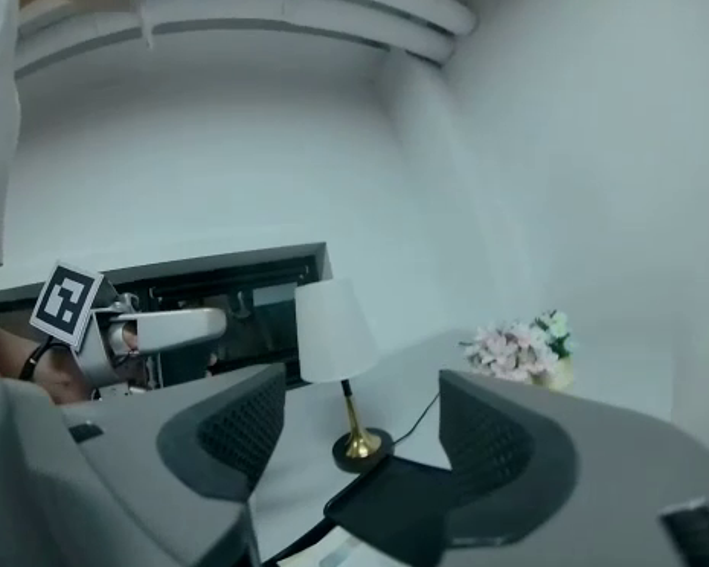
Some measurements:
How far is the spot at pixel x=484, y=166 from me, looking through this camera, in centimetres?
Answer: 93.1 centimetres.
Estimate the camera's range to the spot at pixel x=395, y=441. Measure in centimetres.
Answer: 44.4 centimetres.
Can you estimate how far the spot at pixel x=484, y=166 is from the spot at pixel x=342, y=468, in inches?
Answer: 48.9 inches.
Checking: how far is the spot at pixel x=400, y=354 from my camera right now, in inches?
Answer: 41.9 inches.
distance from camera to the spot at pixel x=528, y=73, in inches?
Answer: 23.1 inches.
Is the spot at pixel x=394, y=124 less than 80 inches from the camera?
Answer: Yes.
